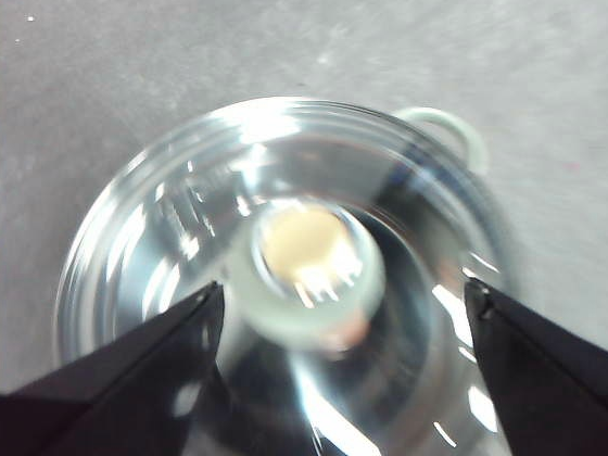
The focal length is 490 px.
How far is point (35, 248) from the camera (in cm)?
40.1
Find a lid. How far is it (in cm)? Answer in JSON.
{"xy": [340, 227], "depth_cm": 21.7}
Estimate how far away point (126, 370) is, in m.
0.085
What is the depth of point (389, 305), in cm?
37.4
